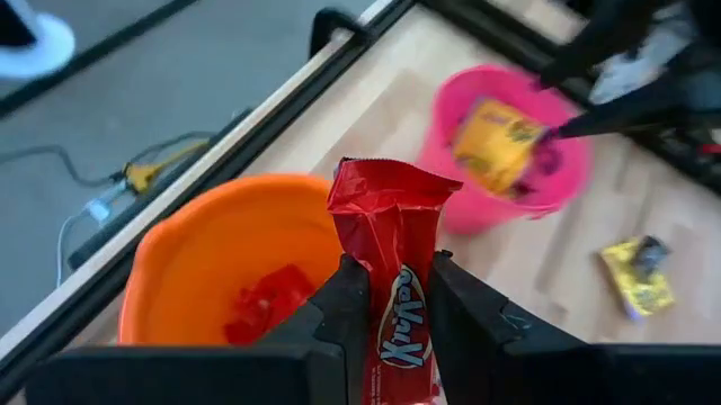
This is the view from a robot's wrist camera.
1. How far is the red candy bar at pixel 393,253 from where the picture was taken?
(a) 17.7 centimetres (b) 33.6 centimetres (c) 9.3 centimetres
(c) 9.3 centimetres
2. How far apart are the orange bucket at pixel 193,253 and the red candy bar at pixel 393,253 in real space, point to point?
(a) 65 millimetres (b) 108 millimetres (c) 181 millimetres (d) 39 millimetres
(c) 181 millimetres
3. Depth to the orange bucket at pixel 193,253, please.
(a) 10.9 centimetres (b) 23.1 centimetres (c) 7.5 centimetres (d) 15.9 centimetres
(b) 23.1 centimetres
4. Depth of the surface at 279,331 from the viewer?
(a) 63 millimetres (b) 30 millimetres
(a) 63 millimetres
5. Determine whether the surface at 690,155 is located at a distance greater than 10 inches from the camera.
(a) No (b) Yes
(b) Yes
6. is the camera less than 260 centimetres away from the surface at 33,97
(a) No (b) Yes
(b) Yes
